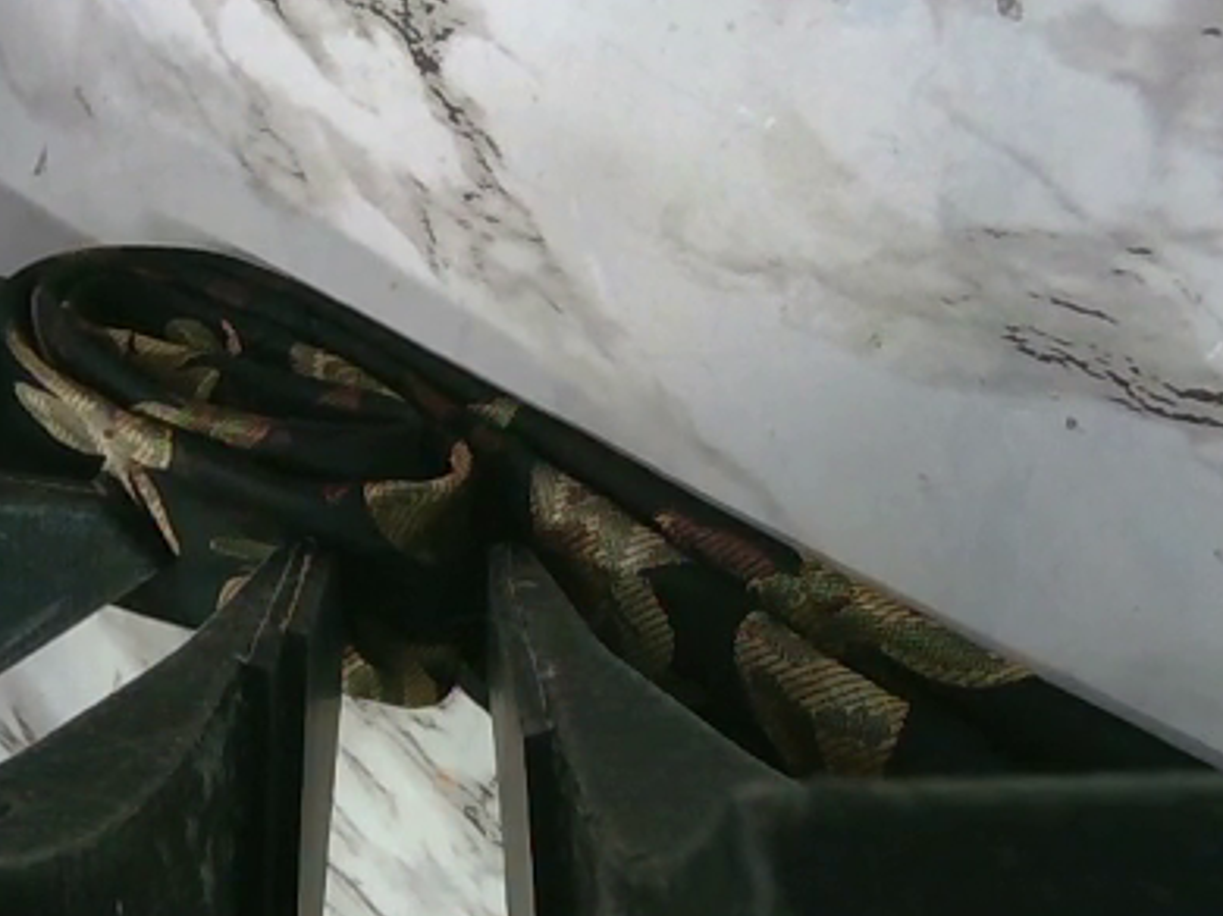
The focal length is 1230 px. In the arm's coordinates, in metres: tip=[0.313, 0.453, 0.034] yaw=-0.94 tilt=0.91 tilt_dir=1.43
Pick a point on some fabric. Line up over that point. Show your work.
Fabric: at (264, 418)
Where the gripper would land: (410, 574)
Error right in the image: about -0.013 m
Error up in the image: about 0.019 m
Image right, in the arm's axes = (cos(yaw), sin(yaw)) = (cos(-0.94), sin(-0.94)) = (0.590, -0.808)
Image up, in the arm's axes = (-sin(yaw), cos(yaw)) = (0.808, 0.590)
Move = error right * image right + error up * image up = -0.013 * (0.590, -0.808) + 0.019 * (0.808, 0.590) = (0.008, 0.022) m
New position = tip + move = (0.313, 0.453) + (0.008, 0.022) = (0.321, 0.475) m
Length of the move = sqrt(0.008^2 + 0.022^2) = 0.023 m
Lined up already (within 0.02 m)? 0.023 >= 0.02, so no
